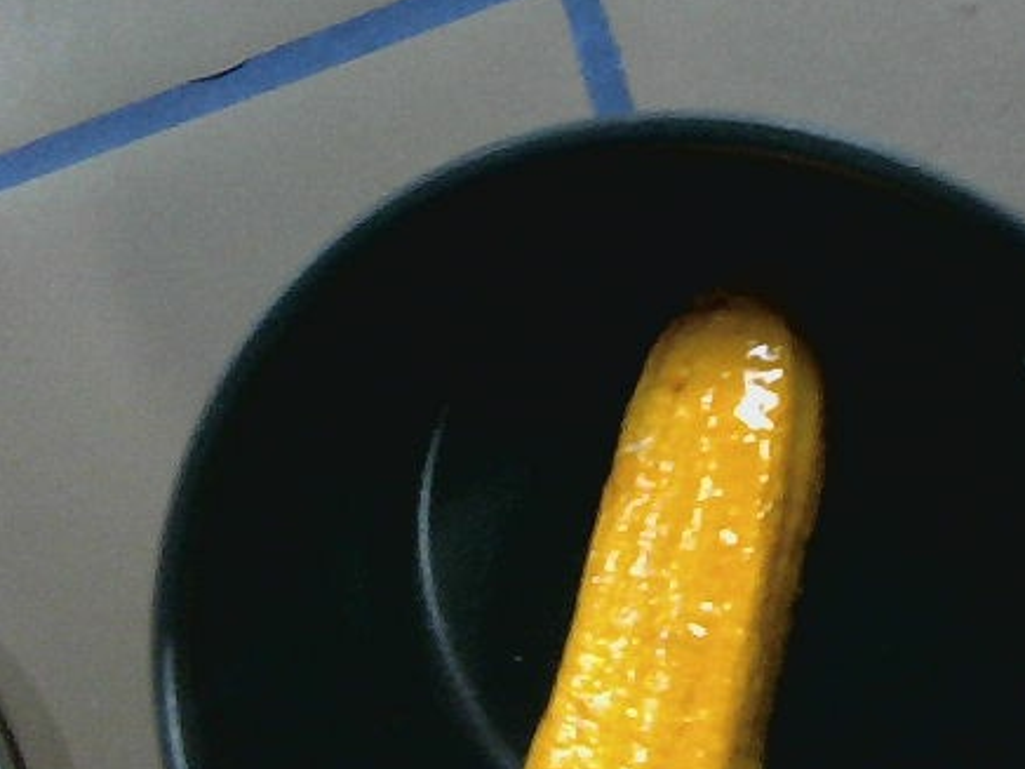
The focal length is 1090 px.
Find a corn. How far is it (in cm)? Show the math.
Pixel: (659, 709)
Endpoints: (592, 548), (795, 588)
Size in the image = sqrt((795 - 592)^2 + (588 - 548)^2) = 207 px
True size: about 4.0 cm
Depth = focal length * true size / size in the image = 1090 * 4.0 / 207 = 21.1 cm
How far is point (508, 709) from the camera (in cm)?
25.6
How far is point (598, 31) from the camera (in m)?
0.26
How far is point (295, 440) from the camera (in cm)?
22.1
